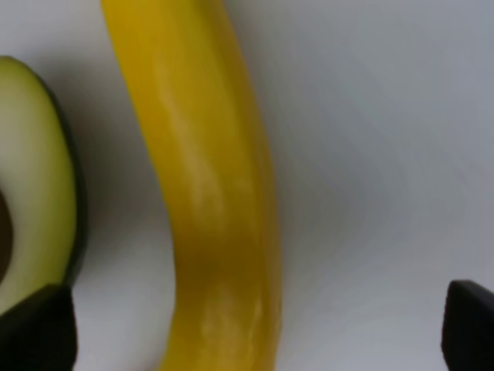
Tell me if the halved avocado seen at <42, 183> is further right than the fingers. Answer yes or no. no
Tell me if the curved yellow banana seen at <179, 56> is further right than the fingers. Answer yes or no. no
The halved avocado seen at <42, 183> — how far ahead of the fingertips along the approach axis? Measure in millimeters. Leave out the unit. 19
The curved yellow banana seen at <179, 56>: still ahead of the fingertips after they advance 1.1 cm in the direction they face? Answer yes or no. yes
